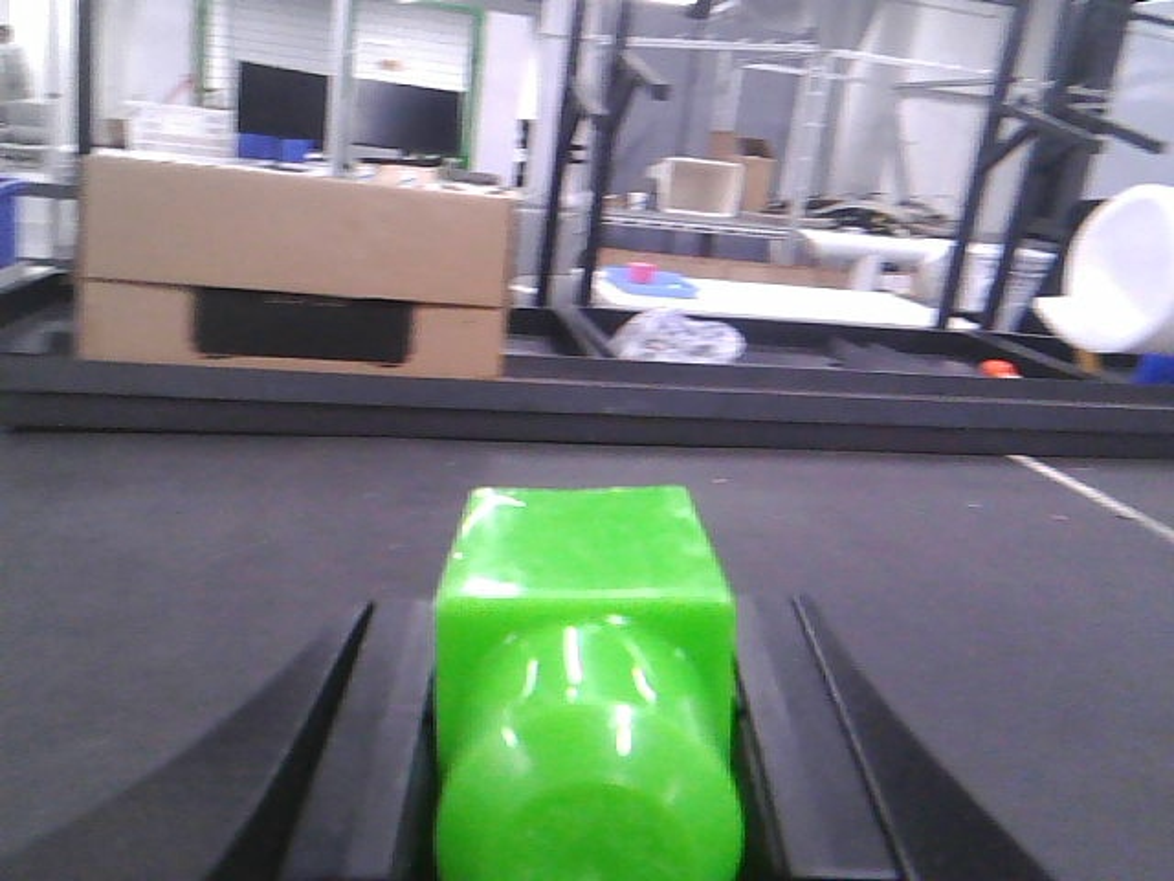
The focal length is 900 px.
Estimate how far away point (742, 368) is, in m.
1.303
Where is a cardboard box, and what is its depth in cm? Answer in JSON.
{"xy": [129, 322], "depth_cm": 91.7}
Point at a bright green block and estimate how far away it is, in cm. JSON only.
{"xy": [584, 604], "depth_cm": 9.5}
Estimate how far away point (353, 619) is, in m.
0.109
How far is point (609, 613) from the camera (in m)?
0.096
